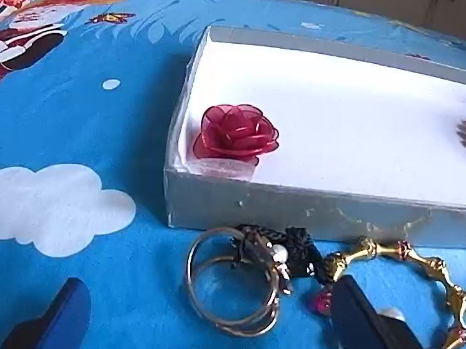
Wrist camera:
> What distance is the red rose brooch from the camera at? No need to be exact.
19 centimeters
> The red rose brooch width? No need to be exact.
4 centimeters
